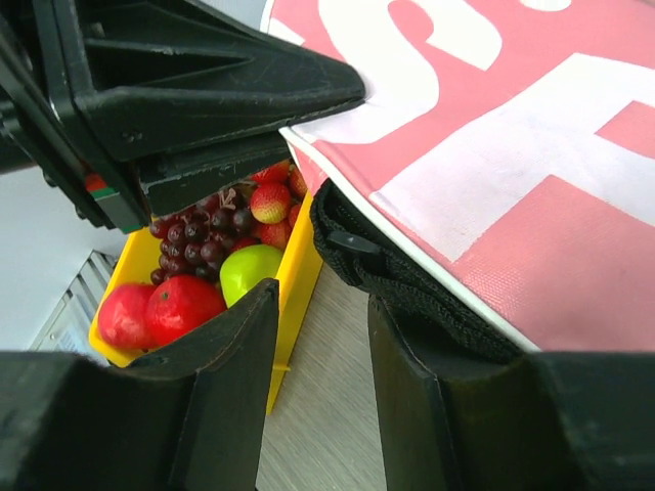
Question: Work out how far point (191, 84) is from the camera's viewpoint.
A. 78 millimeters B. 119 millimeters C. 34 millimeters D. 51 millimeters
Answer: B.

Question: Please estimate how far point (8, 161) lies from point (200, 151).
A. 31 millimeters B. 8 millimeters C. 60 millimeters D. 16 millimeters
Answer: C.

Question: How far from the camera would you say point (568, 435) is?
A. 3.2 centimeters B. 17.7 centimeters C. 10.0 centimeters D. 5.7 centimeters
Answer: A.

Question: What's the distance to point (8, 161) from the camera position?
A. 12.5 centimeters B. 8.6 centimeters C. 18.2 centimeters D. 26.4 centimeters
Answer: A.

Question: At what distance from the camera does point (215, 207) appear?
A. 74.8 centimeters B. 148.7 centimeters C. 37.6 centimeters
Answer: C.

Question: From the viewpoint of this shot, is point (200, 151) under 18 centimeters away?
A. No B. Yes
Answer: B.

